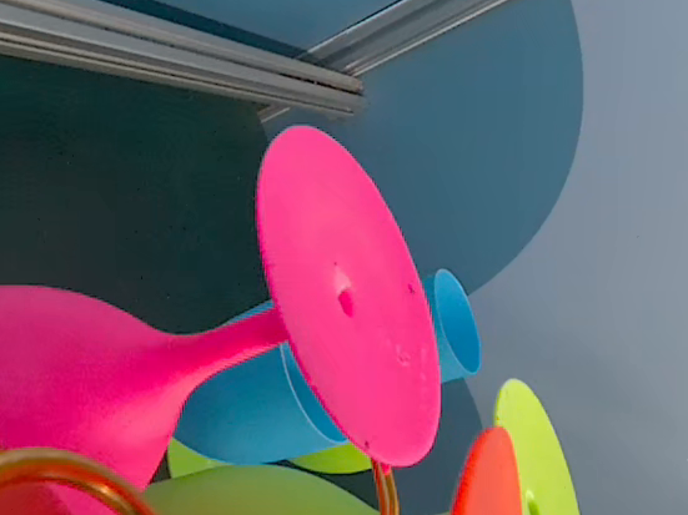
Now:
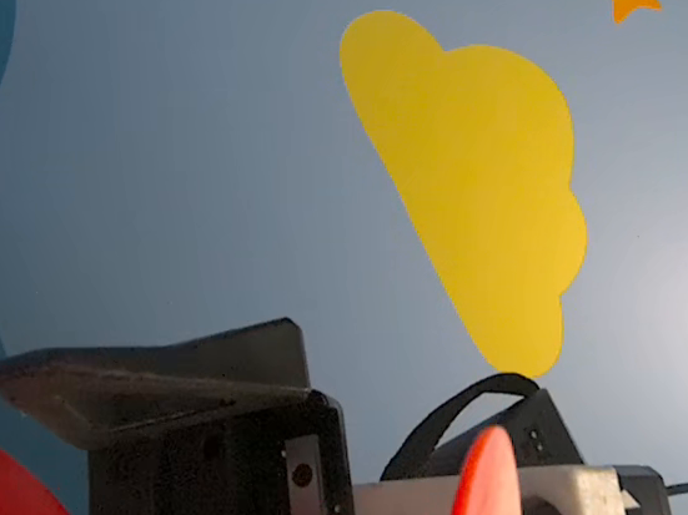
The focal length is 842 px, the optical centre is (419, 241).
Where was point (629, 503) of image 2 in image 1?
moved
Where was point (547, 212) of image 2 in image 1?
out of view
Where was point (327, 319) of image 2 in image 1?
out of view
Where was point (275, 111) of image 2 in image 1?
out of view
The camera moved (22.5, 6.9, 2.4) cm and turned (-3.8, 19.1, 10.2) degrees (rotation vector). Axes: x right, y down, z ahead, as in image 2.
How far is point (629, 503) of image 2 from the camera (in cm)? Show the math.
Match in image 1: it moved, so can't triangulate
Depth by eye ≈ 20.7 cm
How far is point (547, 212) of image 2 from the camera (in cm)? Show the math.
Match in image 1: out of view, so can't triangulate
Depth by eye ≈ 79.3 cm
